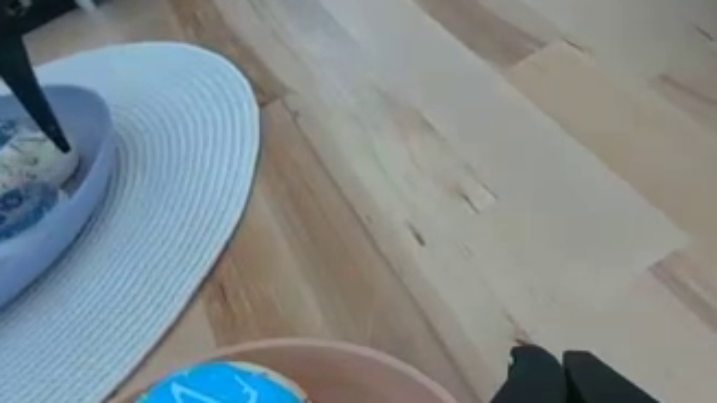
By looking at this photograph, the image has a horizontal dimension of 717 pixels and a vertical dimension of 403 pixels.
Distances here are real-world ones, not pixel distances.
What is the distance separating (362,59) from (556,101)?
131mm

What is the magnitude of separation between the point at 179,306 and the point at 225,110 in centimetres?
14.1

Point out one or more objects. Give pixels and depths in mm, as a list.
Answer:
- pink plate (382, 393): 226 mm

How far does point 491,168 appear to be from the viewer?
1.008ft

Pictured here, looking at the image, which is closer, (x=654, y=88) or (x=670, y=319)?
(x=670, y=319)

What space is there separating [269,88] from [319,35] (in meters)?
0.050

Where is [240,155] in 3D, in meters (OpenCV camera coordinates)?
(-0.058, -0.023, 0.386)

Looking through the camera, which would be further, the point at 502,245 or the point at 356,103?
the point at 356,103

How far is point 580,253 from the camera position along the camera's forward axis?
0.255 meters

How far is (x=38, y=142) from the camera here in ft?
1.423

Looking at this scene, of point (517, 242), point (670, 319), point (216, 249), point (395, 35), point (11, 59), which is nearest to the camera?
point (670, 319)

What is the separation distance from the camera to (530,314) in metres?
0.246

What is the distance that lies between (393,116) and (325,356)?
159 millimetres

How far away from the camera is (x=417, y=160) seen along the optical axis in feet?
1.089

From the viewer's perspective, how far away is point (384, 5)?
448mm

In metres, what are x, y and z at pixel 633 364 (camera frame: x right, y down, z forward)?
(0.088, 0.053, 0.215)

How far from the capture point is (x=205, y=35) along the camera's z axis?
0.510 metres

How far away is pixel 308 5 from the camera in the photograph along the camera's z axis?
1.595ft
